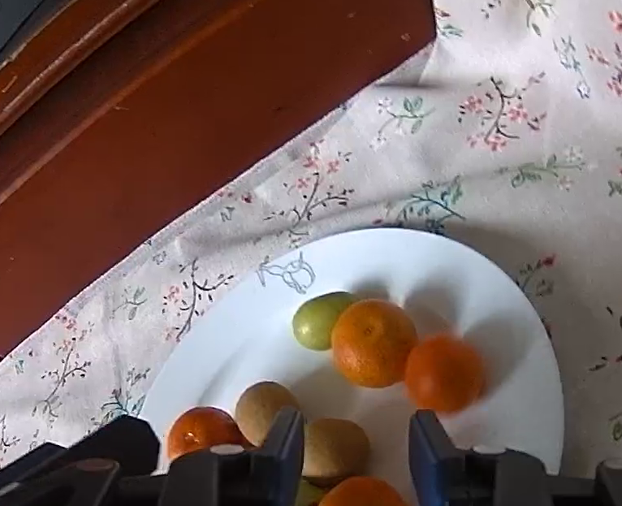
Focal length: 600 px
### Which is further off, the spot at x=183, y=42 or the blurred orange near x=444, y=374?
the spot at x=183, y=42

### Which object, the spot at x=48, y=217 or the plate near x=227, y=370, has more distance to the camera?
the spot at x=48, y=217

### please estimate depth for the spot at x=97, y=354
36.9 cm

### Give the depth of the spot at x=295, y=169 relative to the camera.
36.7 cm

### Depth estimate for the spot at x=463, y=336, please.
22.7 cm

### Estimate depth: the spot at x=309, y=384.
25.8 cm

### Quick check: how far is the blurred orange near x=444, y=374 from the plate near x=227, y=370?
12.3 cm

